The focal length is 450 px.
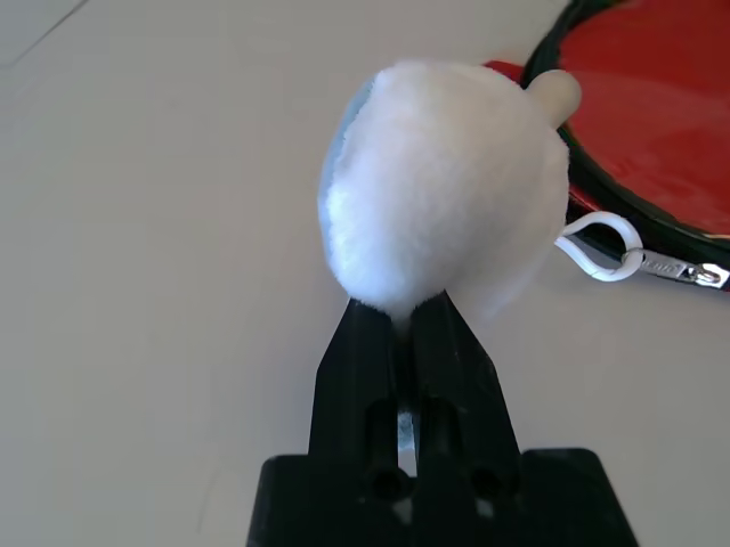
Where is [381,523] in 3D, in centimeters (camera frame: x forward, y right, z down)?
(5.7, 0.2, 3.2)

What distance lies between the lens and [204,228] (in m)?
0.240

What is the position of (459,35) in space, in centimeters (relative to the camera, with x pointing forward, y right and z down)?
(26.4, 5.6, -14.1)

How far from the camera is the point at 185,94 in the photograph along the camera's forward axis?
0.935ft

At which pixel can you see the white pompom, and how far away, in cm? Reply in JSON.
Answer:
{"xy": [446, 188], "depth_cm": 10.1}

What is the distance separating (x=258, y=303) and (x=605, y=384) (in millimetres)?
153

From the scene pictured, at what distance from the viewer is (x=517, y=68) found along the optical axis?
24.1 centimetres

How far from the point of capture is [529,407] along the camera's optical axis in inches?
6.97

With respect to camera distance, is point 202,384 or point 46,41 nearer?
point 202,384

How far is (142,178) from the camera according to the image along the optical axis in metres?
0.262

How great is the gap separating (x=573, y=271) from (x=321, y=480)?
0.167 metres

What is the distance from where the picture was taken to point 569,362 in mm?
181

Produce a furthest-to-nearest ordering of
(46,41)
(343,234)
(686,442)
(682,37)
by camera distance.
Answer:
(46,41), (682,37), (686,442), (343,234)

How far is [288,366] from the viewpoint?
0.202 m

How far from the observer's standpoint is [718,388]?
0.168 m

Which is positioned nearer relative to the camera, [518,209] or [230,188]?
[518,209]

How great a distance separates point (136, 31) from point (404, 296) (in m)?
0.327

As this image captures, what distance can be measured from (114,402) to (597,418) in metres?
0.209
